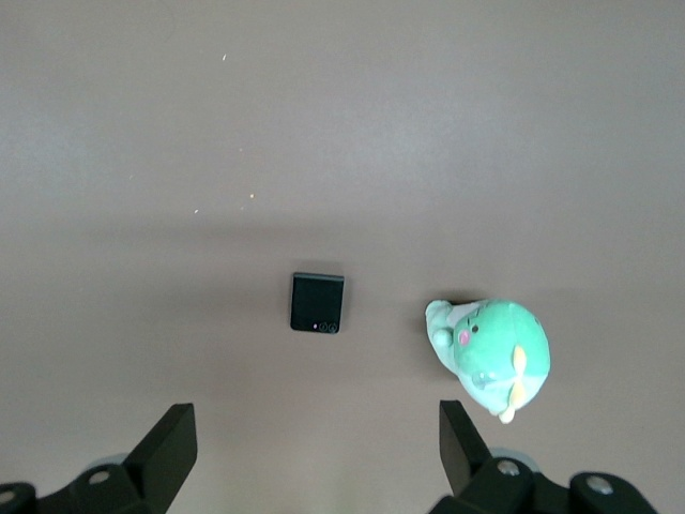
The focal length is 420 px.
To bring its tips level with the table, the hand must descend 16.6 inches.
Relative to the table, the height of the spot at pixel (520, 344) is 6.7 inches.
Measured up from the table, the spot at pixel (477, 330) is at 5.8 inches.
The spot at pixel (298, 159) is 0.0 inches above the table.
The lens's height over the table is 22.5 inches.
